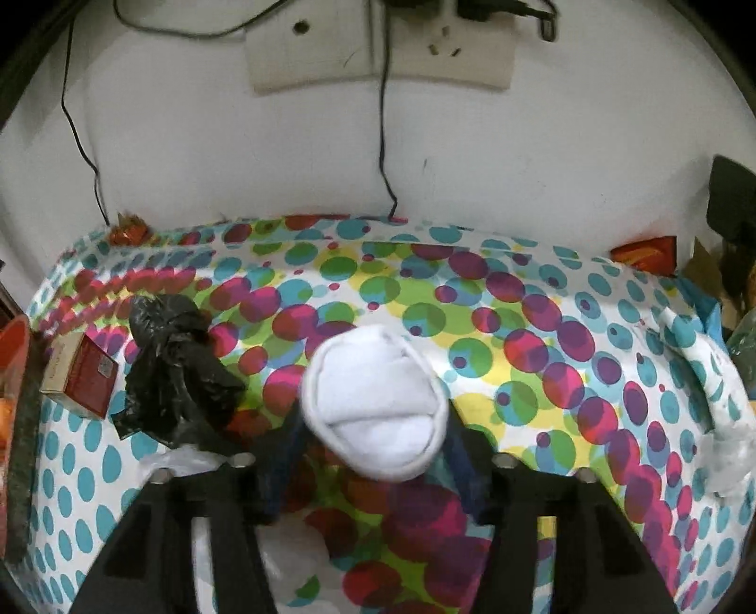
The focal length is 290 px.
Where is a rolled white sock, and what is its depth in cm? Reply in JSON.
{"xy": [373, 402], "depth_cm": 9.0}
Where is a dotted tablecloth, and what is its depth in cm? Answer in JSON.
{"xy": [519, 359], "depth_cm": 14.4}
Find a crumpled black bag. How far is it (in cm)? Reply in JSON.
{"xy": [175, 372], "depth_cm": 9.8}
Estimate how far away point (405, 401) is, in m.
0.090
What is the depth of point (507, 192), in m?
0.184
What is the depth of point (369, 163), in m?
0.188
